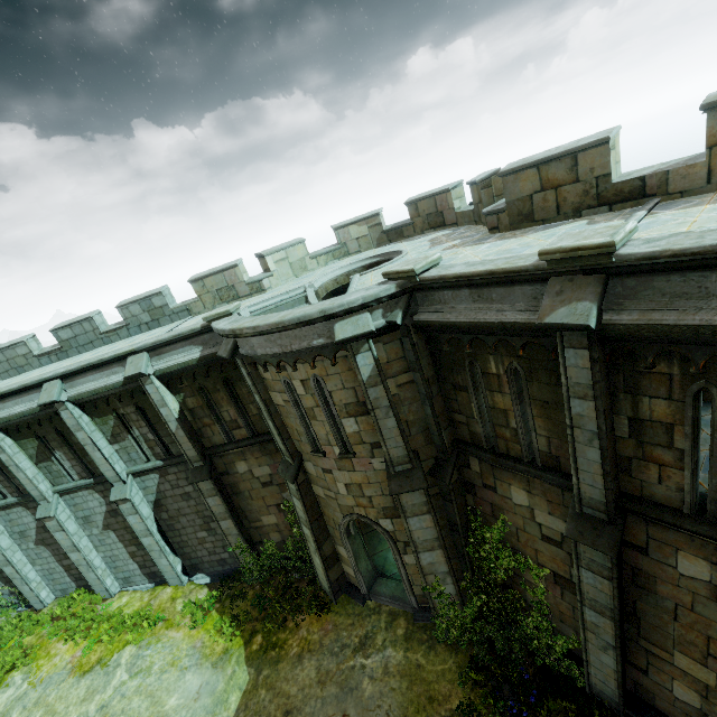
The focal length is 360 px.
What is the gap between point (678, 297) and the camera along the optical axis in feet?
14.9

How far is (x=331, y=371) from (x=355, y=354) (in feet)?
3.25

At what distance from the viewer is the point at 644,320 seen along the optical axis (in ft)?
15.7

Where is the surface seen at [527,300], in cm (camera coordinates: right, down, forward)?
(285, -97, 605)

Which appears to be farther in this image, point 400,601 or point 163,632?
point 163,632

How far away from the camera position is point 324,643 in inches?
459

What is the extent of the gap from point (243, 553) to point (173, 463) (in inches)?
183

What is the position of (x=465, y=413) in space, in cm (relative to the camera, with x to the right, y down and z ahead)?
(260, 135, 870)

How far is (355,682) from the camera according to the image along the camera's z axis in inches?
411

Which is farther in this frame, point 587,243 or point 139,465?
point 139,465

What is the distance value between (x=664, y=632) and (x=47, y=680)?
19.6m

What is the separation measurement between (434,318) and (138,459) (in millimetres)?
13048

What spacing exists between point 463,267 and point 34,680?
20.8 m

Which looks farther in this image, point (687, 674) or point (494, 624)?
point (494, 624)

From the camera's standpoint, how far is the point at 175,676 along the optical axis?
1212 cm

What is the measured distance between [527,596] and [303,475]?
7135 mm

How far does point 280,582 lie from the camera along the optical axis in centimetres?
1406

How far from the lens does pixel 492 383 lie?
762 centimetres

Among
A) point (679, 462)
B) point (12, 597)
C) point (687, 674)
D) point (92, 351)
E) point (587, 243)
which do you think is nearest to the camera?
point (587, 243)

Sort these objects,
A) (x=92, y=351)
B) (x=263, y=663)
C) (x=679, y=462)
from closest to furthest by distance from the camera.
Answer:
(x=679, y=462)
(x=263, y=663)
(x=92, y=351)

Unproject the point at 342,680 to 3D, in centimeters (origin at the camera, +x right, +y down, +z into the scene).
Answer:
(-48, 950, 1058)

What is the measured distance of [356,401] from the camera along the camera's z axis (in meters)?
9.09

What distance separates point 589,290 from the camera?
4984mm
